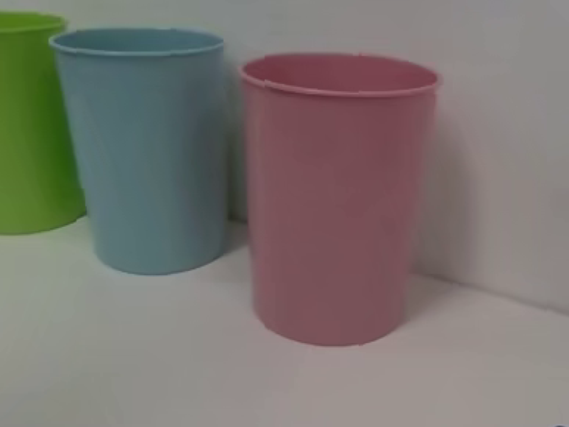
Please estimate the real-world length of the pink bin at pixel (334, 170), taking its longest visible dimension. Report lengths in cm.
Answer:
approximately 26.4 centimeters
Please estimate the real-world length of the pale blue bin at pixel (147, 130), taking its longest visible dimension. Report lengths in cm.
Answer:
approximately 26.5 centimeters
From this photo, how wide is the pale blue bin at pixel (147, 130) in cm?
Answer:
approximately 14.7 centimeters
Give your best guess for how wide the pink bin at pixel (334, 170) is. Report lengths in cm.
Answer:
approximately 13.9 centimeters
